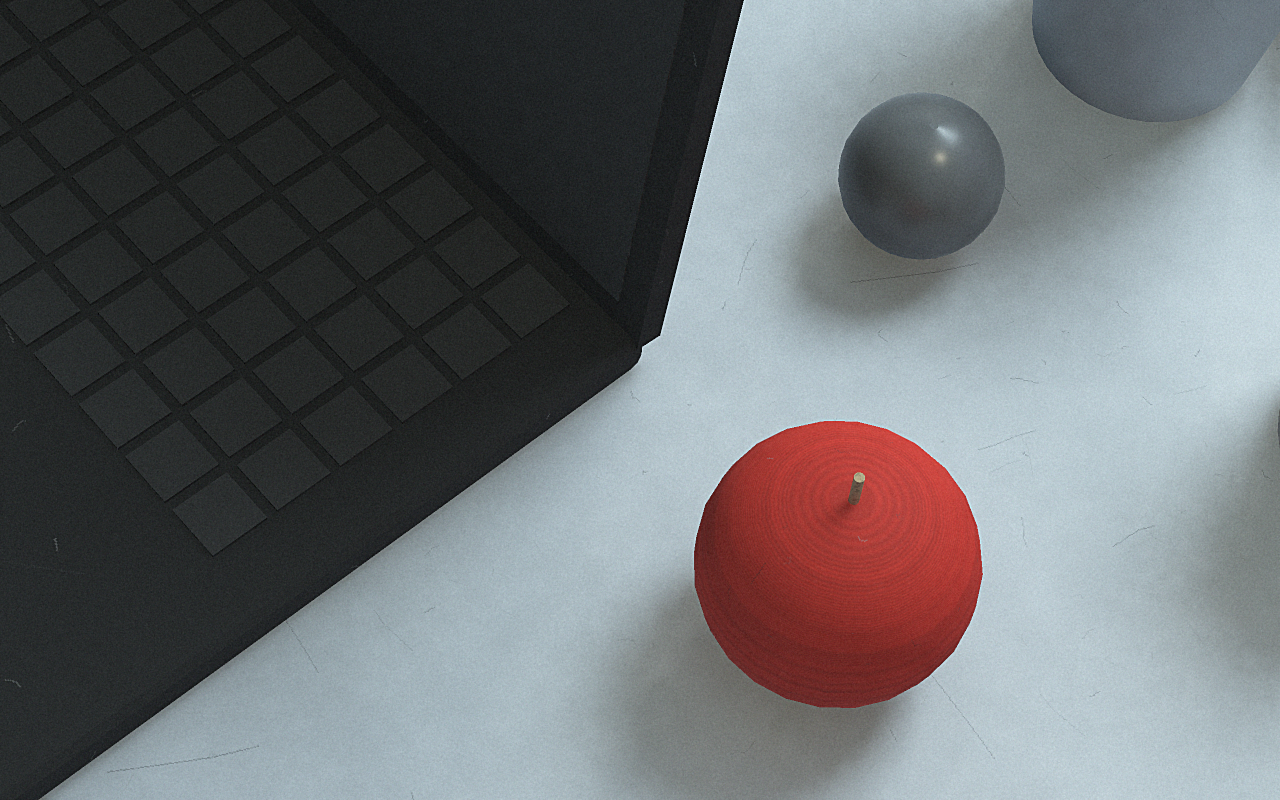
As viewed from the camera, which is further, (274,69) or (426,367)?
(274,69)

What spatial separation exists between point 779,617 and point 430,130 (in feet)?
0.587

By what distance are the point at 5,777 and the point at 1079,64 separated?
1.098ft

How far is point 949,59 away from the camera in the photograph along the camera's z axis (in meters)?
0.712

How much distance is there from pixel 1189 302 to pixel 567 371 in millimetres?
166

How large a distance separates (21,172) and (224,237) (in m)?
0.056

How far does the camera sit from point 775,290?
0.670 metres

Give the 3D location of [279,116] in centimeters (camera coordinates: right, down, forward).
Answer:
(-9.4, -7.4, 67.5)

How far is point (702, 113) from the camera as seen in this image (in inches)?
22.77

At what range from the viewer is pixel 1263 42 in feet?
2.232

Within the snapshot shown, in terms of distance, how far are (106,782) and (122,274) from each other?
13.2 cm

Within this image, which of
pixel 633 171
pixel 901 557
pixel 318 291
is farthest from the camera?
pixel 318 291

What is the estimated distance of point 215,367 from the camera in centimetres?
63.4

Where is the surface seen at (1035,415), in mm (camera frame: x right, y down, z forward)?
(100, 4, 654)

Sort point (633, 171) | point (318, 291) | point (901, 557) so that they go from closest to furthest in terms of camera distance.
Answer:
point (901, 557) < point (633, 171) < point (318, 291)

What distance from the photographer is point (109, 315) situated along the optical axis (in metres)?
0.640

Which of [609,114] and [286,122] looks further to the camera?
[286,122]

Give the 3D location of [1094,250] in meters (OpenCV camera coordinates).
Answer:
(0.120, -0.040, 0.682)

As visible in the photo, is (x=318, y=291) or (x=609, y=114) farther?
(x=318, y=291)

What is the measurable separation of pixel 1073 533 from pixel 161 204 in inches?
9.63

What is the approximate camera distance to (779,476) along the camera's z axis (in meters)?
0.575

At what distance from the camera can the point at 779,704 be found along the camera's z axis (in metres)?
0.609

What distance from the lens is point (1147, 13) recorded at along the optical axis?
0.658m
